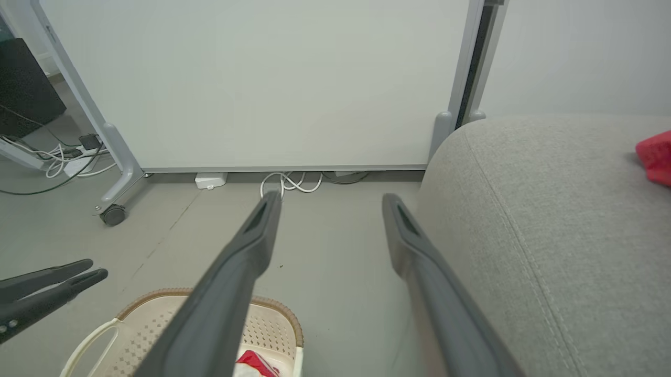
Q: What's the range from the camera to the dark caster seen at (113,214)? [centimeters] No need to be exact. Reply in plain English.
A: Close to 73 cm.
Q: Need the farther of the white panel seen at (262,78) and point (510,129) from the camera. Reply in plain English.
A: Farther: the white panel seen at (262,78)
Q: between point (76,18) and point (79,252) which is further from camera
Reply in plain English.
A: Point (79,252) is further.
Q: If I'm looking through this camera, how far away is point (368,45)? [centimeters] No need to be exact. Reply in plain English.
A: 55 cm from the camera.
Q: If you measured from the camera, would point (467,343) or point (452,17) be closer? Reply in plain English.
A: Point (467,343).
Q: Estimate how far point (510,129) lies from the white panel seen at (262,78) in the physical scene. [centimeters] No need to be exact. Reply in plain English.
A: It comes to 53 cm.
